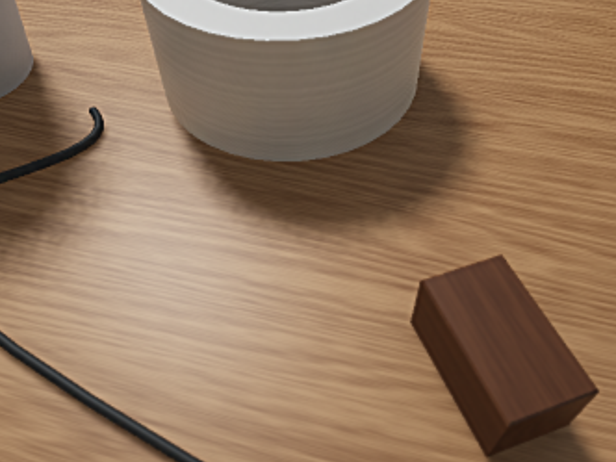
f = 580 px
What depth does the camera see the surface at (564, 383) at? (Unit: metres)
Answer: 0.138 metres
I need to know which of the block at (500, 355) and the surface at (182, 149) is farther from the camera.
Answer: the surface at (182, 149)
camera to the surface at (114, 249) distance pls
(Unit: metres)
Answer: 0.200 metres
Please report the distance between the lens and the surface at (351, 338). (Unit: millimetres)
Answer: 174 millimetres
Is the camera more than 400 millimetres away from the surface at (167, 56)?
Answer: no
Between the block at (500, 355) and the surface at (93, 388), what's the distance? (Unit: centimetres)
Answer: 11.5 centimetres
